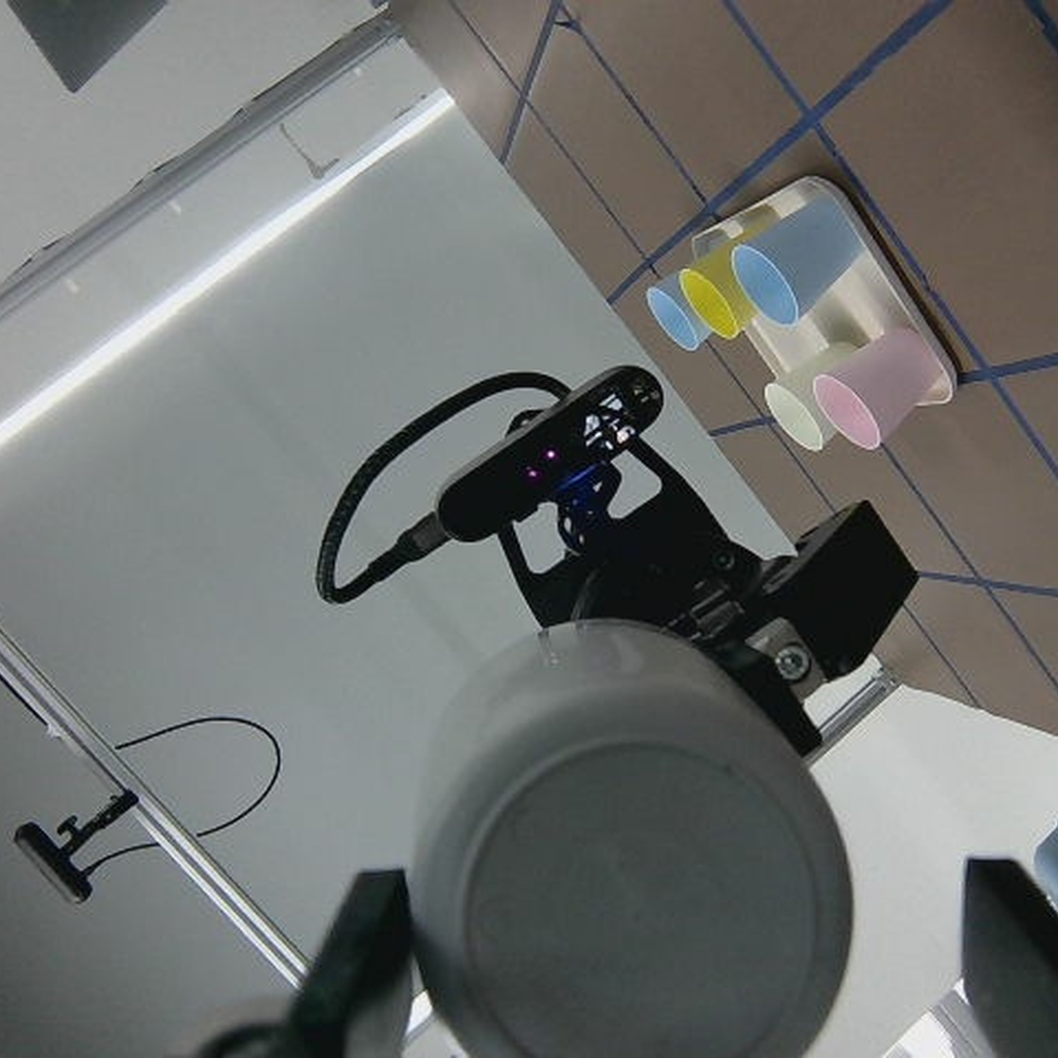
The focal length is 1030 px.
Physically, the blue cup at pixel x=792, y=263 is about 3.9 in in length.
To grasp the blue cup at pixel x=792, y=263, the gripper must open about 2.5 in.
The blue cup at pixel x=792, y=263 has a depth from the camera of 30.8 in.
